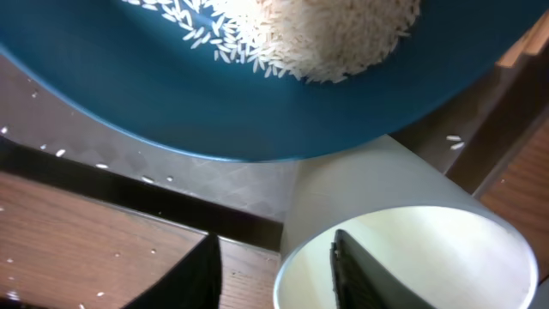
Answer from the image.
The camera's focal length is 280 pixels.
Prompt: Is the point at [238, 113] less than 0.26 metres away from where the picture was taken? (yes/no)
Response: Yes

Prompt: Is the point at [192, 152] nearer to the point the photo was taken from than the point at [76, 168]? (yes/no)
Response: Yes

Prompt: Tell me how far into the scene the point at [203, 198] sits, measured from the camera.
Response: 0.175 metres

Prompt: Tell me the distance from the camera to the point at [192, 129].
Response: 0.110 metres

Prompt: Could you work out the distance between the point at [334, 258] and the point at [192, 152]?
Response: 0.061 metres

